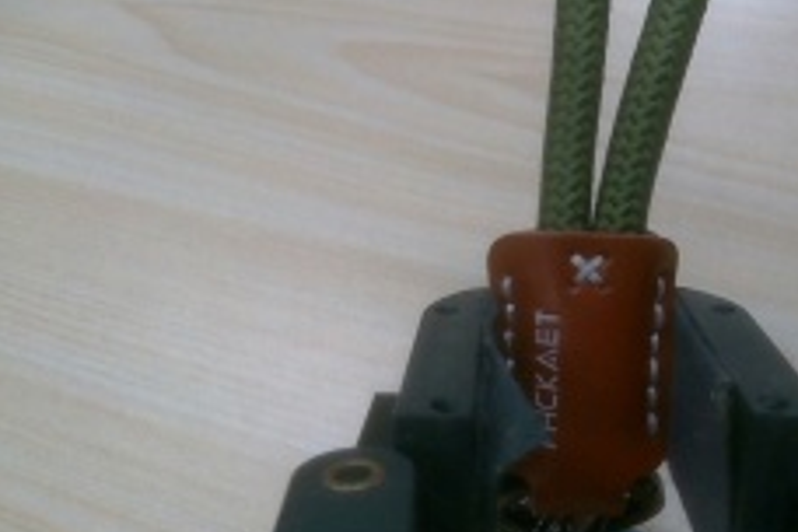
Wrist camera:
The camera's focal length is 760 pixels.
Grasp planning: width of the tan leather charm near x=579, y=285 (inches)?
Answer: Roughly 0.8 in.
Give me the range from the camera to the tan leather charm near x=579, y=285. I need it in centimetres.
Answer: 8.9 cm or so.
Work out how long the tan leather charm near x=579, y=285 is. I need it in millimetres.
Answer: Estimated 33 mm.
